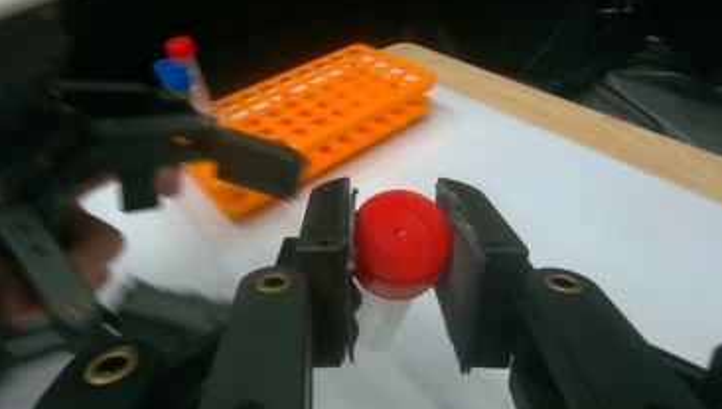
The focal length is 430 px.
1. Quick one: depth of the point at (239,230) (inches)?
13.7 in
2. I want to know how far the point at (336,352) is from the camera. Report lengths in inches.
3.0 in
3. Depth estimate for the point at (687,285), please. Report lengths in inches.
11.0 in
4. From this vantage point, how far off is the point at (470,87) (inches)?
20.6 in
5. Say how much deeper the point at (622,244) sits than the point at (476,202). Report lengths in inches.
8.7 in
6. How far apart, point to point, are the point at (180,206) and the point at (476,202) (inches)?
13.3 in
